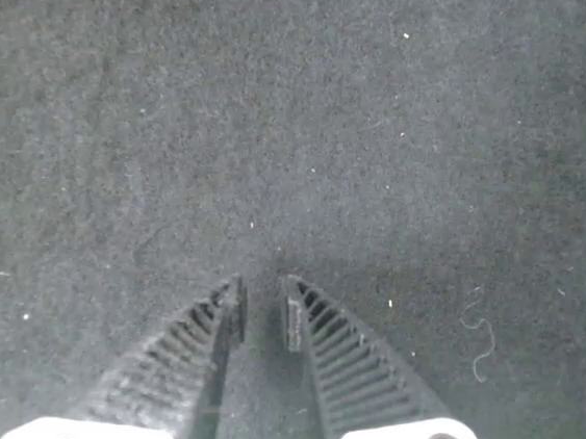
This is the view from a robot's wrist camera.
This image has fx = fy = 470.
Prompt: Would you say the spot at pixel x=290, y=40 sits under 30 cm away from the camera? (Y/N)
Response: Y

Prompt: Estimate, in the real 3D scene, the distance from the spot at pixel x=488, y=141 to the spot at pixel x=268, y=177. Tell me briefly.
Response: That's roughly 7.3 cm.

Prompt: At what distance from the camera does the spot at pixel x=291, y=157 appear? Tell me briefly.
Response: About 15.4 cm from the camera.

Prompt: What's the 3D distance the spot at pixel x=274, y=248 to the spot at pixel x=254, y=56? Tell me briefly.
Response: Best guess: 6.4 cm.

Prompt: Estimate the camera's range to the spot at pixel x=268, y=177. Tell me briefly.
Response: It's about 15.4 cm away.

Prompt: Estimate the camera's range to the spot at pixel x=274, y=248. Tell me briefly.
Response: Estimated at 15.2 cm.

Prompt: What distance separates the spot at pixel x=254, y=56 from the camera? Tell me briefly.
Response: Estimated at 15.7 cm.

Prompt: What's the camera depth reading for the spot at pixel x=488, y=141? Tell me briefly.
Response: Roughly 15.6 cm from the viewpoint.

